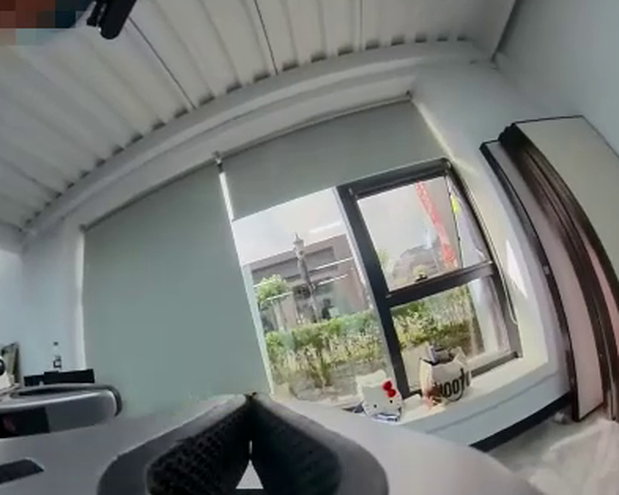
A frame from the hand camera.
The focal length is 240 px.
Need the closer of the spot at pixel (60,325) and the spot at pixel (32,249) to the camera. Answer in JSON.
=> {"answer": "spot at pixel (60,325)"}
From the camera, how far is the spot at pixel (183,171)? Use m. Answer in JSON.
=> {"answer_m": 2.01}
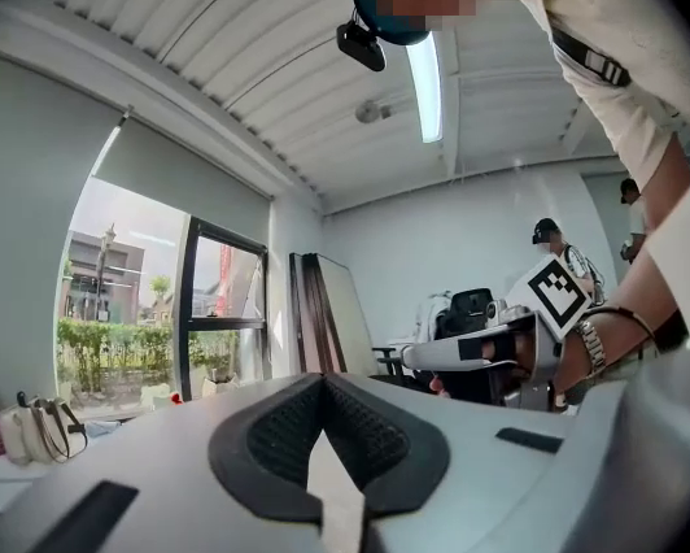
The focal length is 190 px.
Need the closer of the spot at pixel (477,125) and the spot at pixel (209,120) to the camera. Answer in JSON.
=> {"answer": "spot at pixel (209,120)"}
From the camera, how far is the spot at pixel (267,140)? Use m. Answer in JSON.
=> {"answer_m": 1.87}
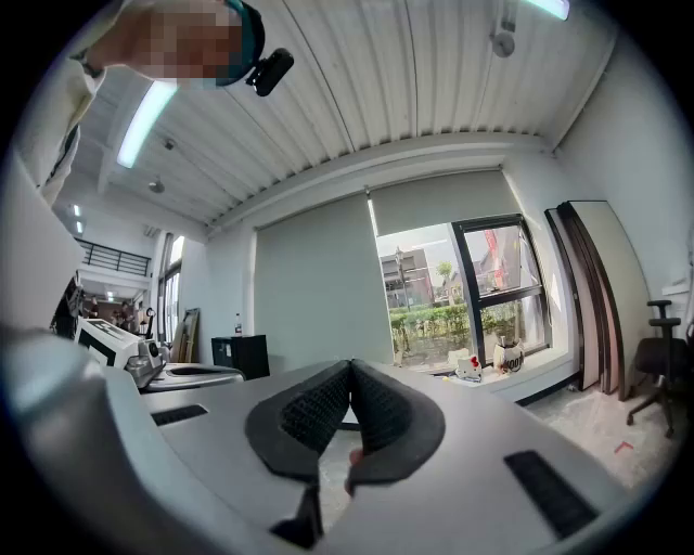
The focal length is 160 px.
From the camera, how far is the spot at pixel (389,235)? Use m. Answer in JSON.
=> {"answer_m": 1.83}
